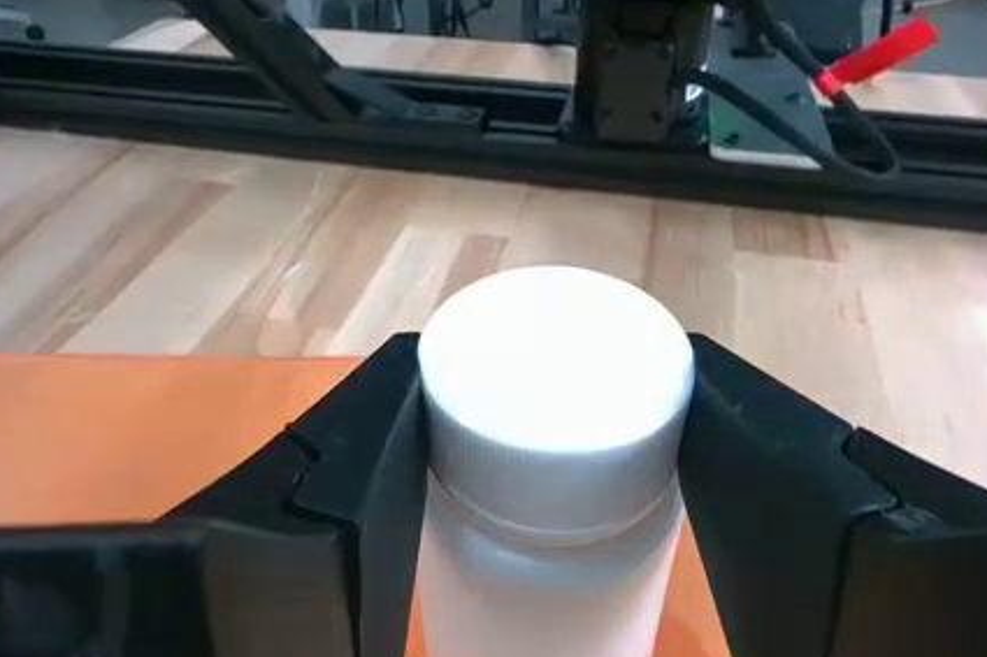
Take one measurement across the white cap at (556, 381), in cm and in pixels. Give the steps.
Actual size ≈ 3.8 cm
Edge pixels: (556, 268), (556, 542)
Size in pixels = 542 - 268 = 274 px
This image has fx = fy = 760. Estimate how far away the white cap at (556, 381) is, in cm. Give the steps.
Distance from the camera = focal length * actual size / size in pixels = 760 * 3.8 / 274 = 10.5 cm
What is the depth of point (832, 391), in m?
0.231
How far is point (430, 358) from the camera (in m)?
0.098
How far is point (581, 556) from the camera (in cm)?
9.7
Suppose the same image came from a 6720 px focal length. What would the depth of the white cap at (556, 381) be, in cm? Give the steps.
Distance from the camera = focal length * actual size / size in pixels = 6720 * 3.8 / 274 = 93.2 cm
